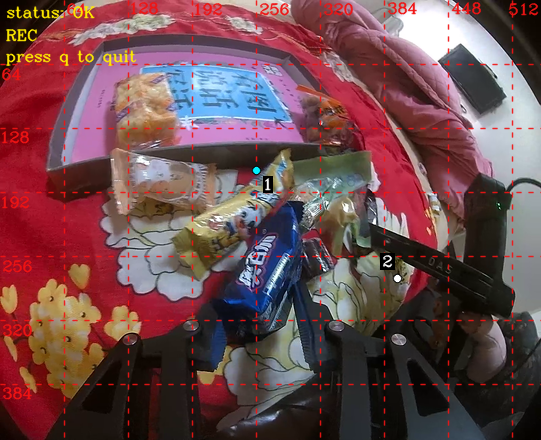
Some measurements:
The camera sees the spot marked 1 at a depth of 0.168 meters.
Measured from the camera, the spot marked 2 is 0.216 meters away.
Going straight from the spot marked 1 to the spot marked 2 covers 0.208 meters.
